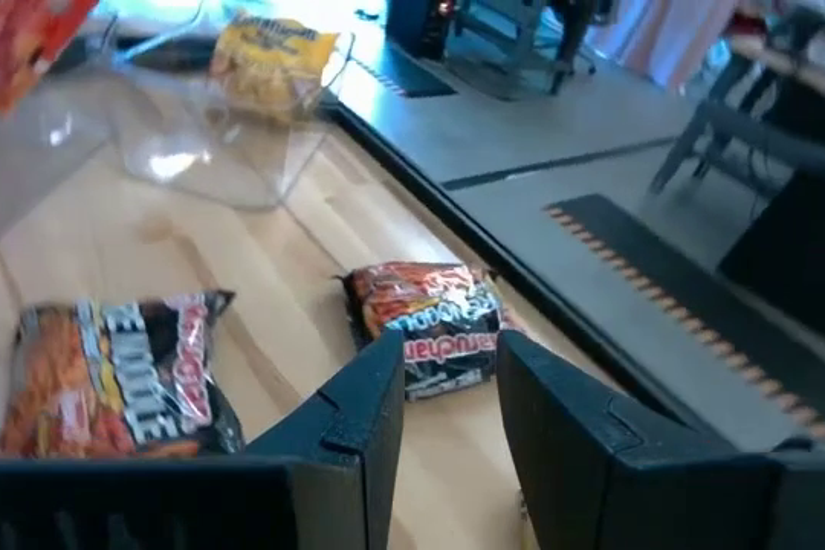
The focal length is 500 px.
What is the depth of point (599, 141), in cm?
307.7
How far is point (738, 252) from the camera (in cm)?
220.5
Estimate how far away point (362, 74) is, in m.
2.984
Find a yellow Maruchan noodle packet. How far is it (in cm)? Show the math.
Pixel: (272, 52)
Endpoints: (216, 47), (320, 81)
Size in the image = √((320 - 216)² + (81 - 47)²) = 109 px
True size ≈ 11.5 cm
Depth = focal length · true size / size in the image = 500 · 11.5 / 109 = 52.8 cm
